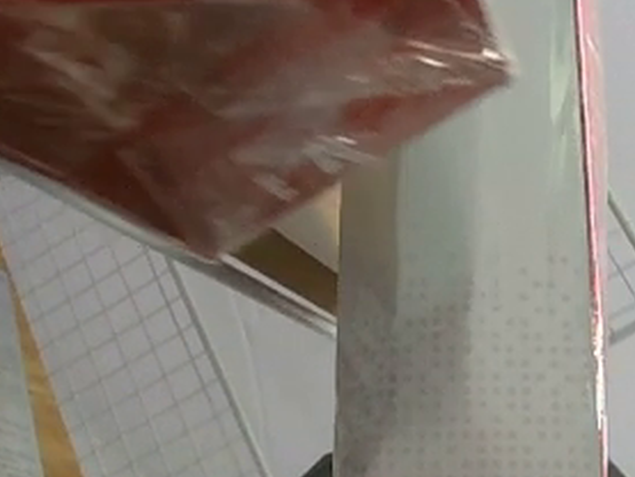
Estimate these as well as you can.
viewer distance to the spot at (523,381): 0.107 m
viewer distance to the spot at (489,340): 0.110 m
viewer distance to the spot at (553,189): 0.118 m
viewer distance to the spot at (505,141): 0.123 m
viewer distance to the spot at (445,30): 0.080 m
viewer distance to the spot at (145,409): 0.361 m
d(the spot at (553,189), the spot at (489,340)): 0.023 m
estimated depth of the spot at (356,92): 0.082 m
